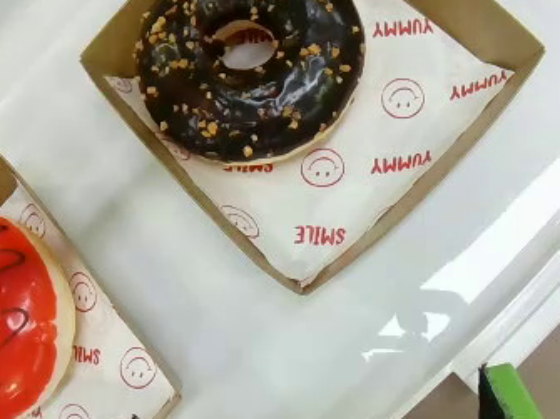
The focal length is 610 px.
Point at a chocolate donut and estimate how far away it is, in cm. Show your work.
Location: (224, 114)
Edge pixels: (140, 70), (363, 38)
Span in pixels = sqrt((363 - 140)^2 + (70 - 38)^2) = 225 px
Real span ≈ 9.2 cm
Depth = focal length * real span / span in pixels = 610 * 9.2 / 225 = 24.9 cm
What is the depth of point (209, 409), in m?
0.234
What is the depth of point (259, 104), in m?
0.232
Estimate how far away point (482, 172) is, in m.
0.238
